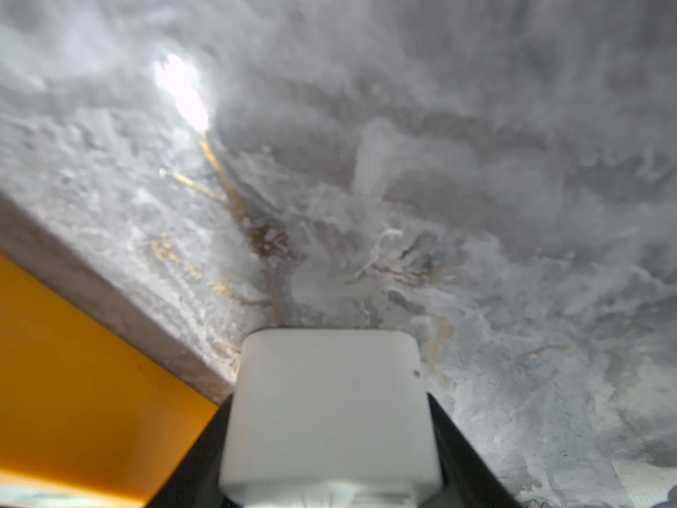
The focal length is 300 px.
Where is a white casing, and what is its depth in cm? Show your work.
Location: (347, 409)
Edges: (228, 428), (432, 428)
Apparent size = 432 - 228 = 204 px
Physical size ≈ 4.6 cm
Distance from the camera = focal length × physical size / apparent size = 300 × 4.6 / 204 = 6.8 cm
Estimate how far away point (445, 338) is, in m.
0.08
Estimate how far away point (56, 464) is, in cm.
6.5
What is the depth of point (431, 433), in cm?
6.9
